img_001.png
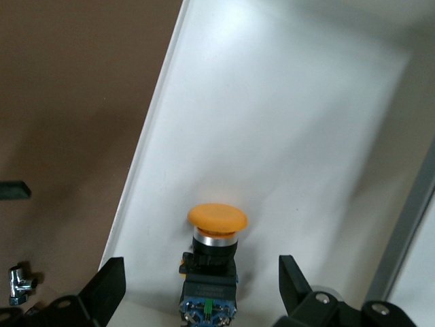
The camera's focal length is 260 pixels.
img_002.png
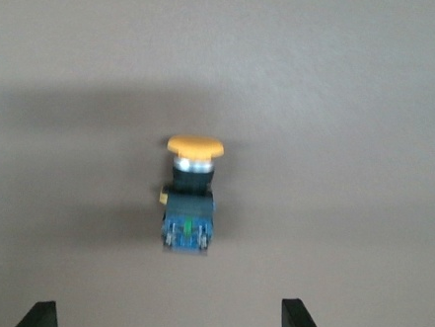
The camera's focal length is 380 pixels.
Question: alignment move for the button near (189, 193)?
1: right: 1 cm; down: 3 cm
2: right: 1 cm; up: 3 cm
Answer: 2

